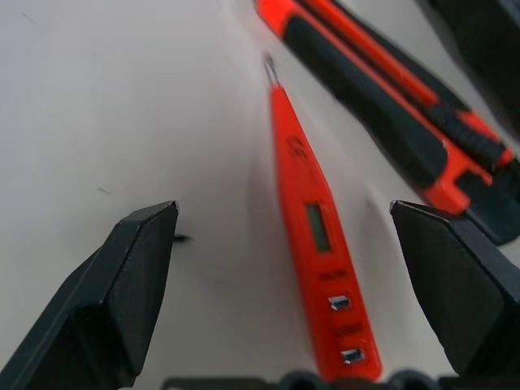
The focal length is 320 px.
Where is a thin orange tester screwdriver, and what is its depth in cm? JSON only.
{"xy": [344, 343], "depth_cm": 8.6}
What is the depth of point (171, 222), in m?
0.090
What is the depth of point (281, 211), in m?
0.107
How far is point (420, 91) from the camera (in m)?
0.114
